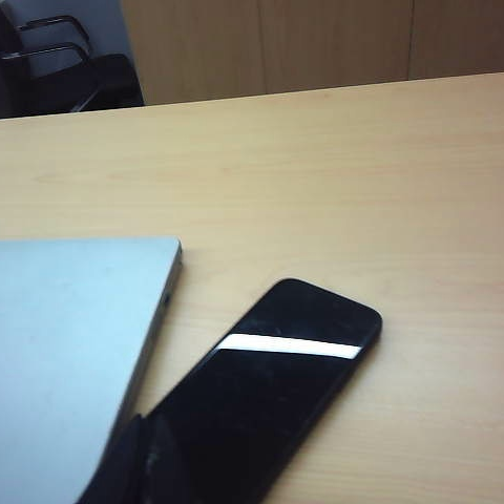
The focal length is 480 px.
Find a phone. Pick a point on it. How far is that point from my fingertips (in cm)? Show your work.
Where the fingertips would meet: pixel (151, 436), depth ~ 9.6 cm
Phone: pixel (228, 427), depth ~ 26.1 cm
Forward = object depth - fingertip depth = 26.1 - 9.6 = 16.5 cm
Right of the fingertips ~ 2.7 cm
Down from the fingertips ~ 6.0 cm
Total distance = sqrt(forward**2 + right**2 + down**2) = sqrt(16.5**2 + 2.7**2 + 6.0**2) = 17.8 cm
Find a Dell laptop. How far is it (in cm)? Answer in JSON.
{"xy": [2, 351], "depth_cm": 33.1}
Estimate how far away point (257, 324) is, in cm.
31.8
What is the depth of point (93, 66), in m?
2.00
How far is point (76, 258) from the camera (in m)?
0.41
